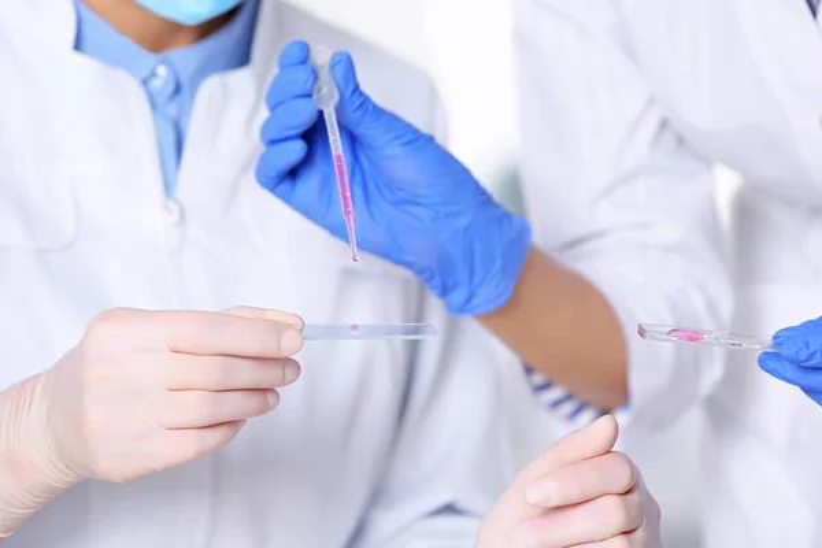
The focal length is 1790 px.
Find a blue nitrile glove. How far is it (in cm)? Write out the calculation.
Pixel: (391, 188)
Opposite edges: (270, 92), (511, 287)
Size in pixels = √((511 − 270)² + (287 − 92)²) = 310 px
Physical size ≈ 18.7 cm
Distance from the camera = focal length × physical size ÷ size in pixels = 1790 × 18.7 ÷ 310 = 108.0 cm
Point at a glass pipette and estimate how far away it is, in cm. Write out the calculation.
Pixel: (333, 129)
Opposite edges: (317, 47), (355, 260)
Size in pixels = √((355 − 317)² + (260 − 47)²) = 216 px
Physical size ≈ 12.5 cm
Distance from the camera = focal length × physical size ÷ size in pixels = 1790 × 12.5 ÷ 216 = 103.6 cm
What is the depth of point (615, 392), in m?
1.146
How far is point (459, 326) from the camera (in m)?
1.173
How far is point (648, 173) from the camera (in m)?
1.159
